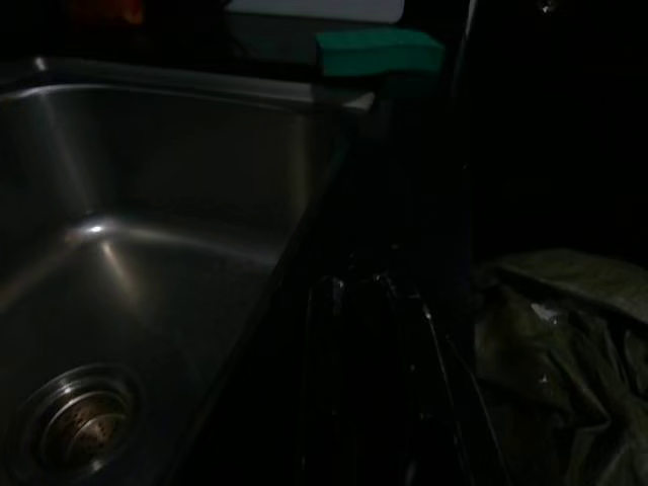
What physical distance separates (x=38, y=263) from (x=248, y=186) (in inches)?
8.86

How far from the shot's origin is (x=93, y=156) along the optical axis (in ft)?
1.383

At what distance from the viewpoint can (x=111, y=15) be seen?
1.586ft

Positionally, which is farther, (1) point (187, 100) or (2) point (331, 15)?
(2) point (331, 15)

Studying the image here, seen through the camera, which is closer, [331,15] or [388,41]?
[388,41]

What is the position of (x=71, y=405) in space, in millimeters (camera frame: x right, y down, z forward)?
(-210, 134, 336)

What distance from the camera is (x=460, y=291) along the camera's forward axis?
0.151 meters

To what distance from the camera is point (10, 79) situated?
38.8 cm

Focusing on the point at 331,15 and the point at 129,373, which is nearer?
the point at 129,373

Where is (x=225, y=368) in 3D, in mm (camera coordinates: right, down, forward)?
(-29, 36, 118)

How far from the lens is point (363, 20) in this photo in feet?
1.667

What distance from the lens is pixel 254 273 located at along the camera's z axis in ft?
1.366

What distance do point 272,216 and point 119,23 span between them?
0.310 m

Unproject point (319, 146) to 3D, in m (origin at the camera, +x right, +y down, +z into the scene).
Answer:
(-0.008, -0.085, 0.365)

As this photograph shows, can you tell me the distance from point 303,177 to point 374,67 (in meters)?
0.119

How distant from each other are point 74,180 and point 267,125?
0.708 ft

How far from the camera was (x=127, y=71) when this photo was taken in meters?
0.399

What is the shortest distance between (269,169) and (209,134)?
0.066 meters

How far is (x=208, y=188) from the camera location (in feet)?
1.427

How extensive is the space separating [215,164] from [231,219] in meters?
0.058

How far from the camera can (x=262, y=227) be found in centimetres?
42.8
